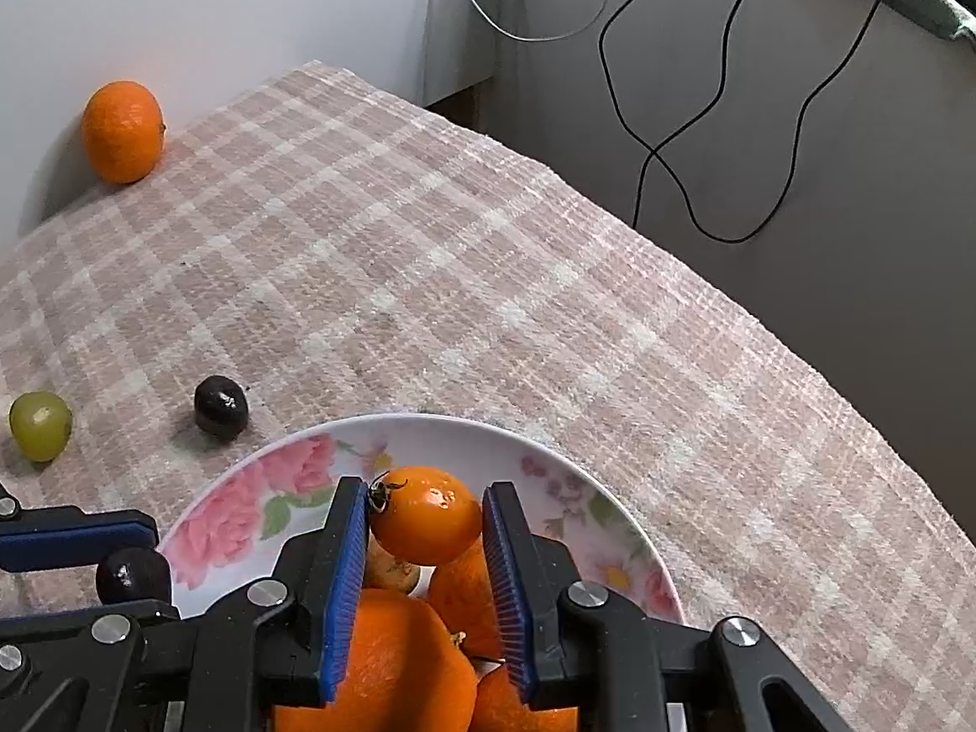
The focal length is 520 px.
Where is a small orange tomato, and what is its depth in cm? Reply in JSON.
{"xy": [427, 515], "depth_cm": 11.2}
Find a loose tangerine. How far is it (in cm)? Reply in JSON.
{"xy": [123, 130], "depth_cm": 27.4}
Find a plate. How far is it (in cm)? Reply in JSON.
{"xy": [594, 497], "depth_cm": 15.6}
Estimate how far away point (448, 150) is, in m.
0.297
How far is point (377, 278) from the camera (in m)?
0.248
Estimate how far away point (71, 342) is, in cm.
23.7
